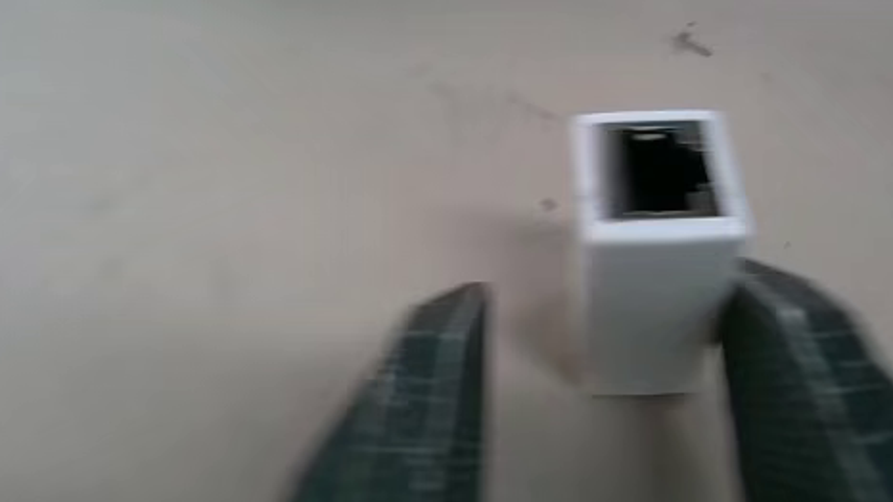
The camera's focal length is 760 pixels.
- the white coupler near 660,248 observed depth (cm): 8.0
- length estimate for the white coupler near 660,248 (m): 0.037
